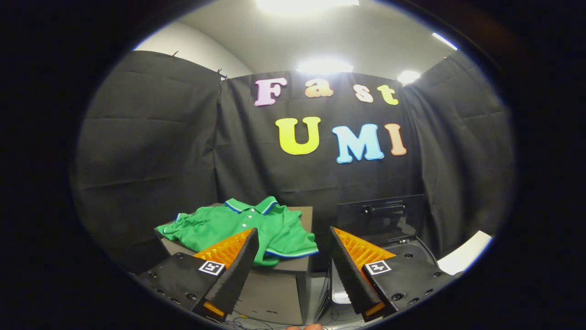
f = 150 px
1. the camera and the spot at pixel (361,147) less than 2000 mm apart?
Yes.
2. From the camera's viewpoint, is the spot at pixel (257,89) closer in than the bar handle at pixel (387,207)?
No.
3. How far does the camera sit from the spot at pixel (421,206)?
407 mm.
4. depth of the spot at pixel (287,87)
1032 mm.
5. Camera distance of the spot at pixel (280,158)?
1022 mm.
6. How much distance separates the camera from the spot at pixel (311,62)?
1902 mm.
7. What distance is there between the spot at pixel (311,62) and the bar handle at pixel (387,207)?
2723 mm.
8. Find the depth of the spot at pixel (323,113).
1030 mm.
